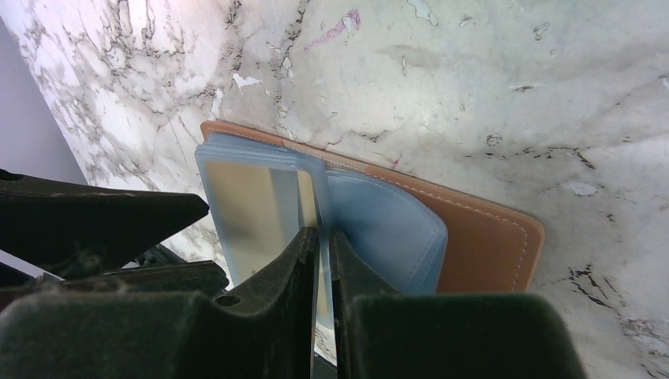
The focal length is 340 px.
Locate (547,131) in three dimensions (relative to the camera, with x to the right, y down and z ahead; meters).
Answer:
(0.050, -0.014, 0.081)

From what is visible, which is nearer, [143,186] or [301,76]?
[301,76]

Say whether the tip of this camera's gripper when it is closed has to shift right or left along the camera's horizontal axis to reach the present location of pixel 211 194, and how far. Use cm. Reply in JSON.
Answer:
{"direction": "left", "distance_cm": 5.6}

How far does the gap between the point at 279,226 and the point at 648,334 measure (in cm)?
12.8

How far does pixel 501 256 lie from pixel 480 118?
0.136 feet

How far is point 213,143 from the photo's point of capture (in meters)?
0.165

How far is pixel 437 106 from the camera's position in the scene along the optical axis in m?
0.096

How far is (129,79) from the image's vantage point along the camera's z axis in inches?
9.30

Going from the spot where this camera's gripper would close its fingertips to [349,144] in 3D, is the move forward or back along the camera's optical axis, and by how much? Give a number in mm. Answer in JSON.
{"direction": "back", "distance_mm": 24}

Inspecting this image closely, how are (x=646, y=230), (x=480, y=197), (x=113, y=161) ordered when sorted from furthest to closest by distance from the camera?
(x=113, y=161)
(x=480, y=197)
(x=646, y=230)

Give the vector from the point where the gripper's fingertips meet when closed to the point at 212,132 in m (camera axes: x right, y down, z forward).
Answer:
(-0.061, -0.050, 0.032)

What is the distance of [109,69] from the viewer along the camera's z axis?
0.253 metres

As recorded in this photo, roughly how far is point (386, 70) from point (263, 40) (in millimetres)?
57

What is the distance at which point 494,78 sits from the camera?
8.3 centimetres

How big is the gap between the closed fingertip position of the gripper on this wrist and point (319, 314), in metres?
0.058

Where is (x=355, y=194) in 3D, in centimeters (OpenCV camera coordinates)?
(0.7, 0.1, 12.9)

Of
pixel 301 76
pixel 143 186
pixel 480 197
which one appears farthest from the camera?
pixel 143 186

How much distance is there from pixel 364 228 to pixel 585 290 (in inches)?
2.82

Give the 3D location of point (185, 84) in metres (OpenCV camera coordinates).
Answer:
(-0.082, -0.058, 0.185)

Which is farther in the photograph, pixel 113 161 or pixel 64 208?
pixel 113 161

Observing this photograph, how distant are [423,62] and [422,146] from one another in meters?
0.025

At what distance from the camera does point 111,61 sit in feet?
0.797

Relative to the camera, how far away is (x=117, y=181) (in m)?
0.391

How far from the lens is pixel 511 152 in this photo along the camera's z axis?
3.48 inches

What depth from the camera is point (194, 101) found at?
187 mm

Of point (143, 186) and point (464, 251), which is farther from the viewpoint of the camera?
point (143, 186)

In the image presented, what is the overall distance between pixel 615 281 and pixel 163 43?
21.6 centimetres
